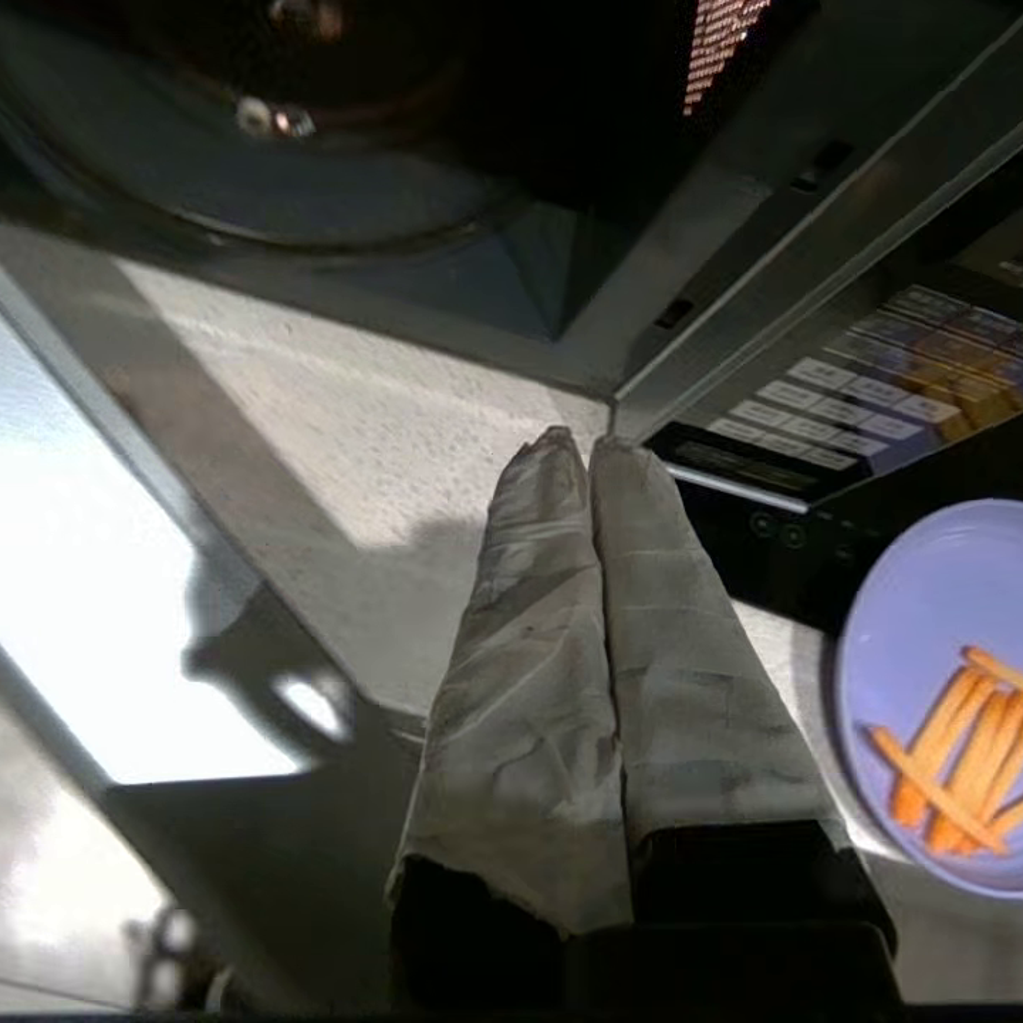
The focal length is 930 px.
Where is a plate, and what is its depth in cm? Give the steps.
Location: (976, 580)
Opposite edges: (998, 500), (998, 894)
Size in pixels = 894 - 500 = 394 px
Physical size ~ 19.8 cm
Depth = focal length * physical size / size in pixels = 930 * 19.8 / 394 = 46.7 cm
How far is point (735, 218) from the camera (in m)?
0.30
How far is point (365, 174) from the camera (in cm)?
39.7
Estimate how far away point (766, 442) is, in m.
0.39
